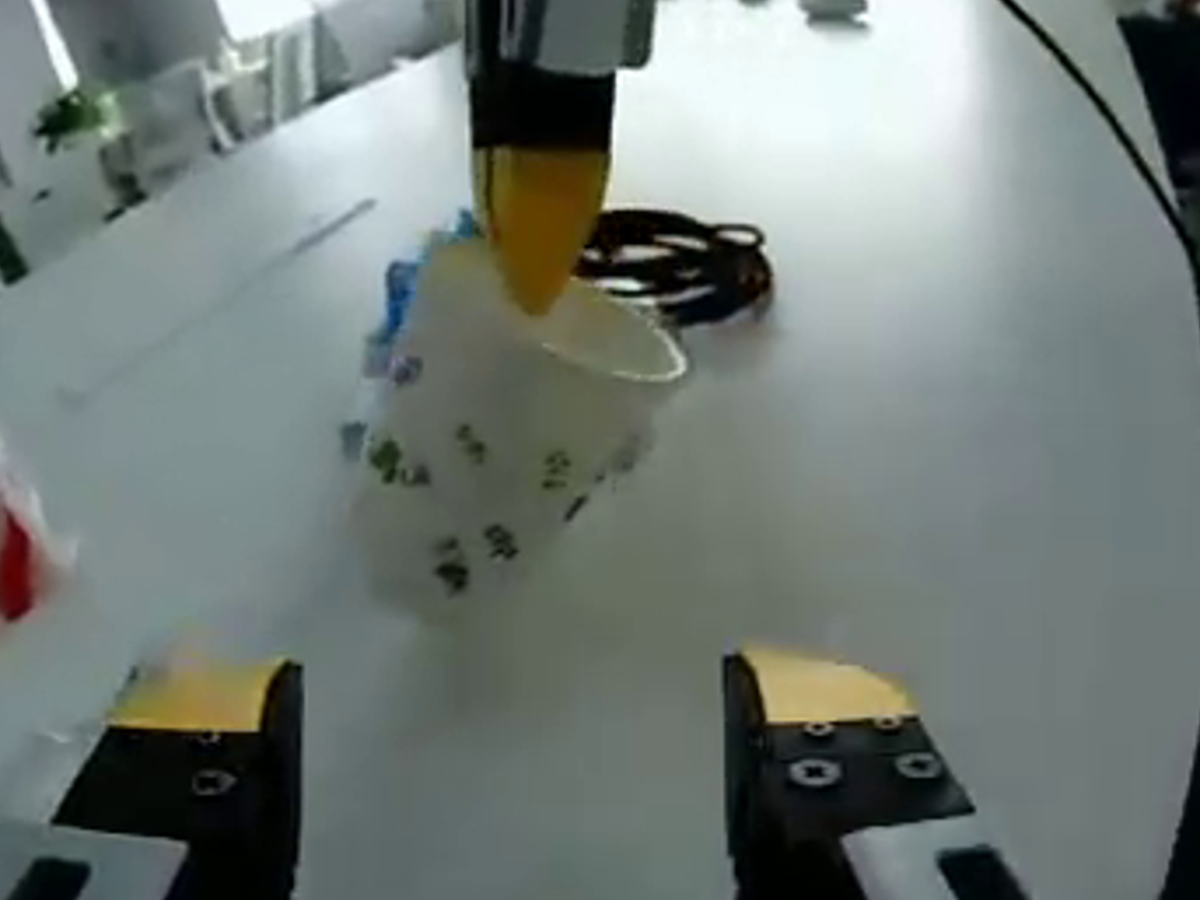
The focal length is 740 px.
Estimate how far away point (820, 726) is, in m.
0.086
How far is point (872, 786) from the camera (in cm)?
7.1
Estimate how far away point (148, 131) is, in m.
2.945
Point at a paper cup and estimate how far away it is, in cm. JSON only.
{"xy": [512, 414], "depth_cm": 15.1}
